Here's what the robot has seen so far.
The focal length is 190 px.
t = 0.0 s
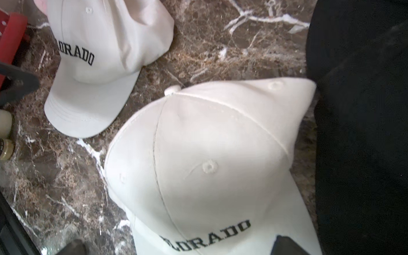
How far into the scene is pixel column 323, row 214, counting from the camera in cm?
16.3

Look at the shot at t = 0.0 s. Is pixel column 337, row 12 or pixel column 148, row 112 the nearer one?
pixel column 148, row 112

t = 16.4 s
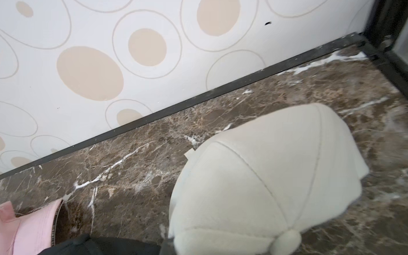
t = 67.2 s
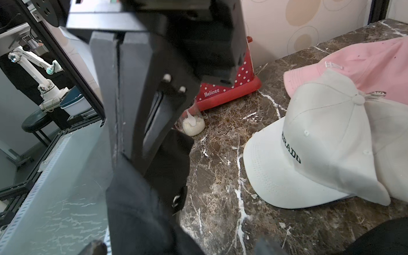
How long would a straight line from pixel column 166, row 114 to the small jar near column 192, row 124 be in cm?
40.3

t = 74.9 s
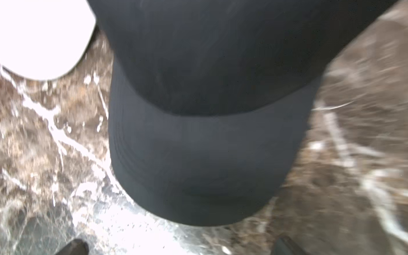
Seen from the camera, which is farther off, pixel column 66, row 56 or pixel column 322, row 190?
pixel column 66, row 56

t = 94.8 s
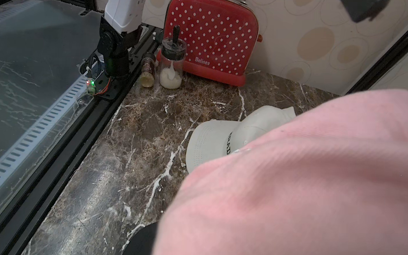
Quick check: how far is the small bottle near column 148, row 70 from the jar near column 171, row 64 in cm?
7.0

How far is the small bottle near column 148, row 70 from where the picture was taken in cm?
51.7

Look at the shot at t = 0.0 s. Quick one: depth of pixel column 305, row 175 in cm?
18.0

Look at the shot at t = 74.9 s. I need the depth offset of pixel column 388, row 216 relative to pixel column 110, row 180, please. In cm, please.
-3.4

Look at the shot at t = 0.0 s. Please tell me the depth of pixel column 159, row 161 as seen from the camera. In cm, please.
11.7

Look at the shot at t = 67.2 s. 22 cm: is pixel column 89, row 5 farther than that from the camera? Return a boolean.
False

